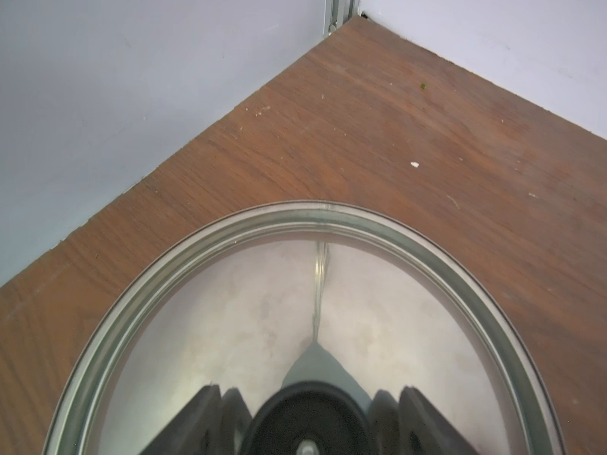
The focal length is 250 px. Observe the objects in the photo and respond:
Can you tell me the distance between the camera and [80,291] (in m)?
0.185

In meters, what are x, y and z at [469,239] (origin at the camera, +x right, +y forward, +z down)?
(0.135, 0.205, 0.010)

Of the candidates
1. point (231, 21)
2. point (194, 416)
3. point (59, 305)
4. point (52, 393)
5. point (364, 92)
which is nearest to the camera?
point (194, 416)

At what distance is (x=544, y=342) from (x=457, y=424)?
101 millimetres

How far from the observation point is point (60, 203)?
0.221 meters

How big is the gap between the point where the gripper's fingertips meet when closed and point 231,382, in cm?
8.2

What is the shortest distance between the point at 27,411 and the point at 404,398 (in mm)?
215

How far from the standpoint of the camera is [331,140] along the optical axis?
25.5 cm

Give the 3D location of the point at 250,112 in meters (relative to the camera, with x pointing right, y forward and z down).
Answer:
(-0.056, 0.277, -0.114)

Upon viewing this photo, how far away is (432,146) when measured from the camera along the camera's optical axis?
25.4 centimetres

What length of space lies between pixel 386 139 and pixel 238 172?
0.487 feet

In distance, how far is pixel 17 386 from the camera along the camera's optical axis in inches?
6.05

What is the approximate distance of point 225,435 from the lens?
9.2cm

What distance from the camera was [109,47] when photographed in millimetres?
196

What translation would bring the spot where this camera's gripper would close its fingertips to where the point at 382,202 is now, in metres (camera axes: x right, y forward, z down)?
(0.067, 0.126, -0.073)

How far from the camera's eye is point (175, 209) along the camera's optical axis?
219 millimetres

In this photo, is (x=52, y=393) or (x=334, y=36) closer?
(x=52, y=393)

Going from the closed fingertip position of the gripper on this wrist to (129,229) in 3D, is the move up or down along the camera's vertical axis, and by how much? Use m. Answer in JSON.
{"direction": "up", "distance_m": 0.052}

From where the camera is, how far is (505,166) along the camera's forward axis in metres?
0.243

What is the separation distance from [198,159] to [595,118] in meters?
0.394

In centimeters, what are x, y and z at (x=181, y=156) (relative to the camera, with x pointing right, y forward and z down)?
(-11.7, 24.9, -6.3)

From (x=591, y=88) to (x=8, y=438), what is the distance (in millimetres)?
511

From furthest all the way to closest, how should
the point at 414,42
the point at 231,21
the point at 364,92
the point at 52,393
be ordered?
the point at 414,42 > the point at 364,92 > the point at 231,21 > the point at 52,393

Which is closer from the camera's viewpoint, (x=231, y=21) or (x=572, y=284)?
(x=572, y=284)

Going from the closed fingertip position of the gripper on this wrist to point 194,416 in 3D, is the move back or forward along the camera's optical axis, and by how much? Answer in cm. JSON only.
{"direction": "back", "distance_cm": 2.0}

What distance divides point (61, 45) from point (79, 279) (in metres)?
0.150

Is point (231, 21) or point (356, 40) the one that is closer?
point (231, 21)
